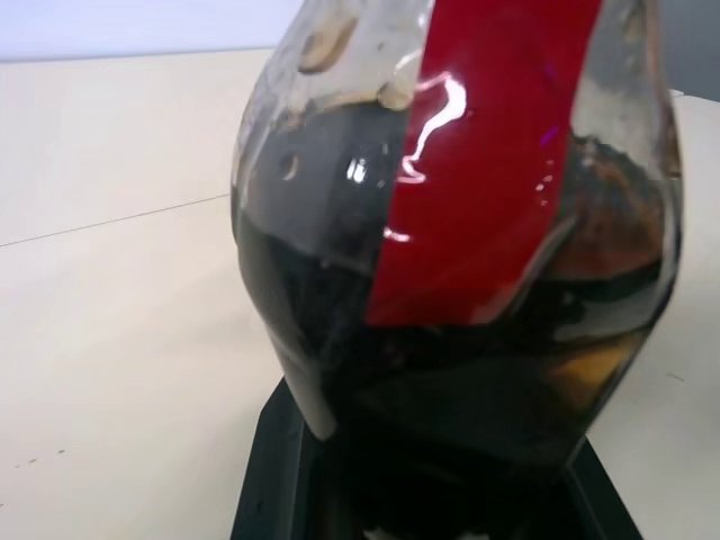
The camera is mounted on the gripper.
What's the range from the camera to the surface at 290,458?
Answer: 61 millimeters.
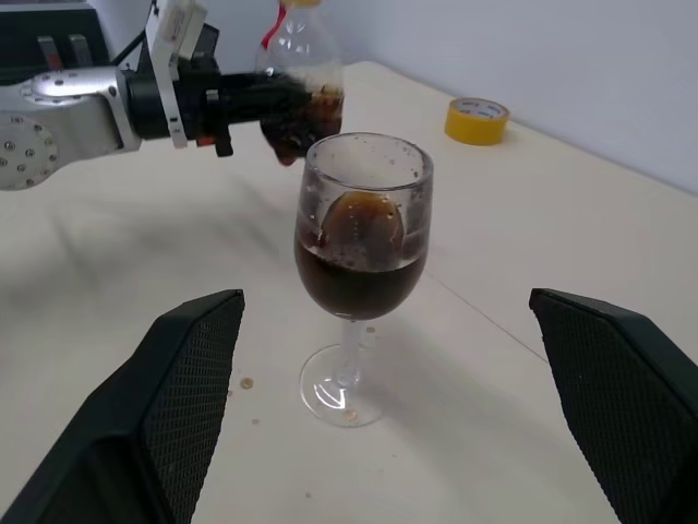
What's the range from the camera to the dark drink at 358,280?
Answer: 198 millimeters.
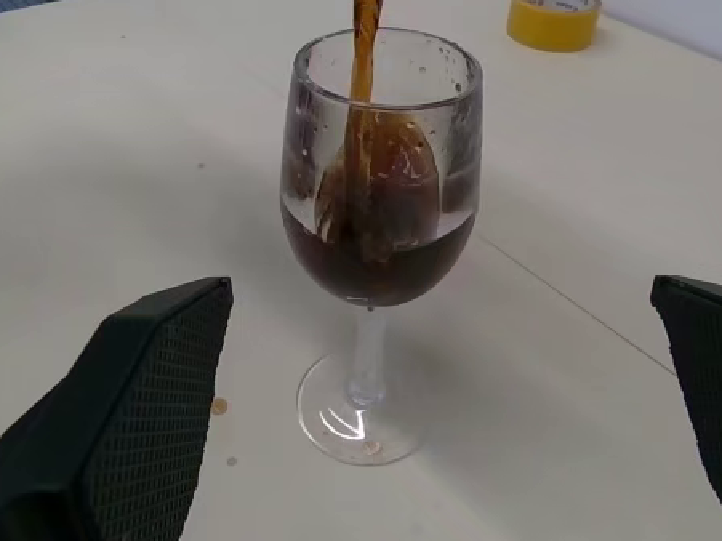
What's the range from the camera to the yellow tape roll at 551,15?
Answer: 603 millimeters.
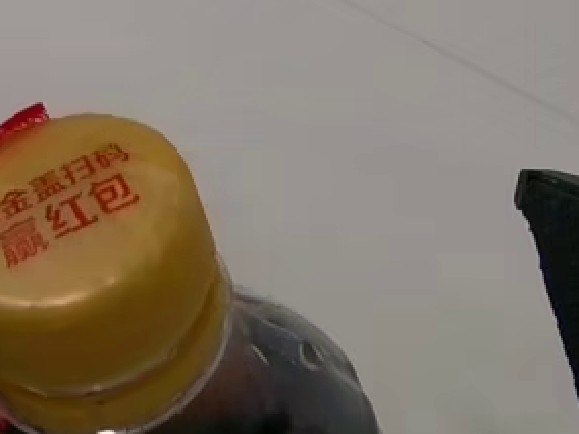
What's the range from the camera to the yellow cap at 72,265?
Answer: 74 millimeters.
